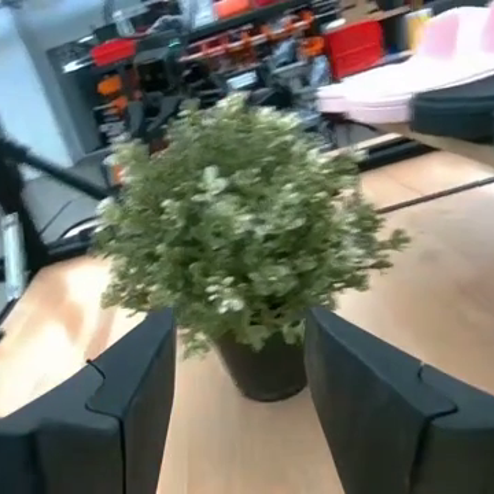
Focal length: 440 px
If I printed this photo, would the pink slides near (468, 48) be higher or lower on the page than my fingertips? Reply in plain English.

In the photo, the pink slides near (468, 48) appears higher than the fingertips.

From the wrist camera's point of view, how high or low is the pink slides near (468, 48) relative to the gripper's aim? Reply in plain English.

That's 8.7 centimeters up, gripper frame.

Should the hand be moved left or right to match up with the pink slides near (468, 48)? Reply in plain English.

I'd say right.

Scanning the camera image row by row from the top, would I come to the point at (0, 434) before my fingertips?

No.

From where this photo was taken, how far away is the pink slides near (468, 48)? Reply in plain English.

40.3 centimeters.

